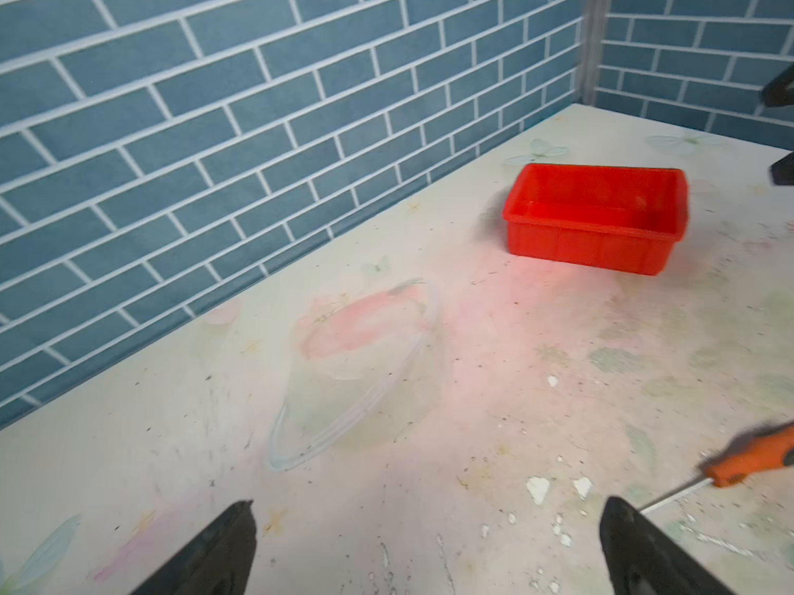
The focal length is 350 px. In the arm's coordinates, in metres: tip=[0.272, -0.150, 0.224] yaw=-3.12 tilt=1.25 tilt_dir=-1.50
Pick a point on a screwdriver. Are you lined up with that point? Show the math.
Screwdriver: pixel (779, 446)
Going straight down, the gripper lands: below the picture
Gap right in the picture ≈ 0.240 m
Gap up in the picture ≈ 0.078 m
Picture right, in the arm's axes = (cos(yaw), sin(yaw)) = (cos(-3.12), sin(-3.12)) = (-1.000, -0.022)
Picture up, in the arm's axes = (-sin(yaw), cos(yaw)) = (0.022, -1.000)
Move = gap right × picture right + gap up × picture up = 0.240 × (-1.000, -0.022) + 0.078 × (0.022, -1.000) = (-0.238, -0.083) m
Goal = tip + move = (0.272, -0.150) + (-0.238, -0.083) = (0.034, -0.233) m
Distance to move = √((-0.238)² + (-0.083)²) = 0.252 m
Lined up (within 0.02 m)? 0.252 ≥ 0.02, so no
